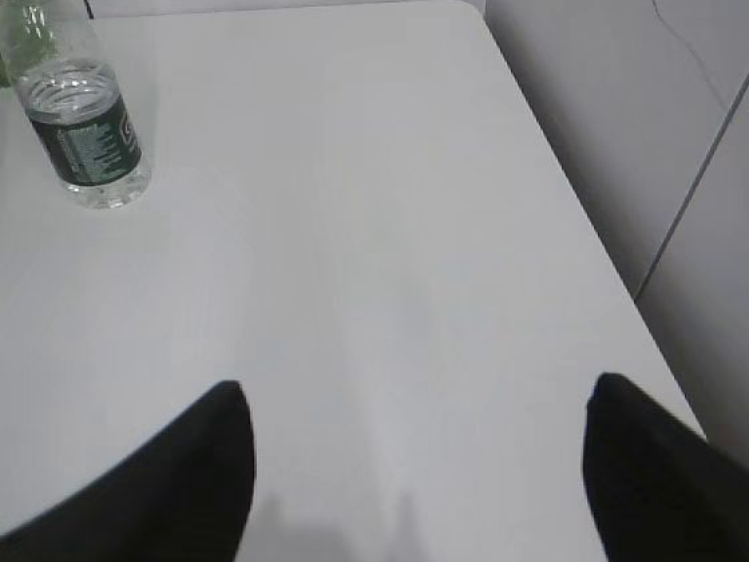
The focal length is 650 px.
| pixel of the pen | Not in frame. |
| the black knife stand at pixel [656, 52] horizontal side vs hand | Can't see any black knife stand. |
| fingertip distance (the cestbon) (m) | 0.379 |
